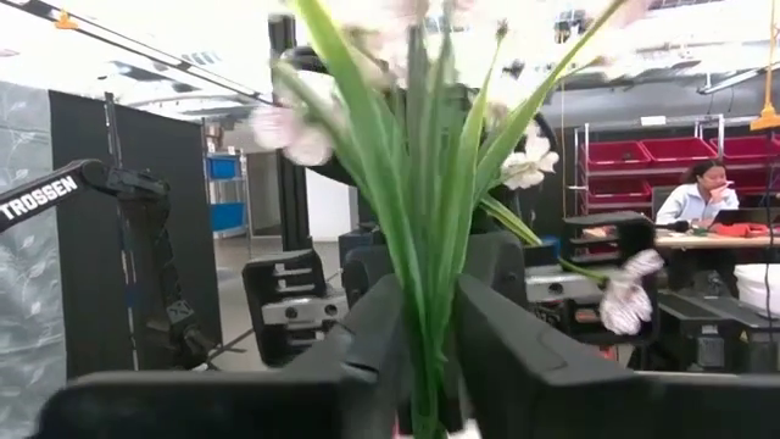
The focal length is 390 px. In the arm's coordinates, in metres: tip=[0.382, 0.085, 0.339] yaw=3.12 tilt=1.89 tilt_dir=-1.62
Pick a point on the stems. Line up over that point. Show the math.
Stems: at (425, 329)
Going straight down, the gripper lands at: (430, 288)
Error right in the picture ≈ -0.003 m
Error up in the picture ≈ -0.007 m
Picture right, in the arm's axes = (cos(yaw), sin(yaw)) = (cos(3.12), sin(3.12)) = (-1.000, 0.022)
Picture up, in the arm's axes = (-sin(yaw), cos(yaw)) = (-0.022, -1.000)
Move = error right × picture right + error up × picture up = -0.003 × (-1.000, 0.022) + (-0.007) × (-0.022, -1.000) = (0.003, 0.007) m
New position = tip + move = (0.382, 0.085) + (0.003, 0.007) = (0.385, 0.092) m
Length of the move = √(0.003² + 0.007²) = 0.008 m
Lined up to begin with (within 0.02 m)? 0.008 < 0.02, so yes
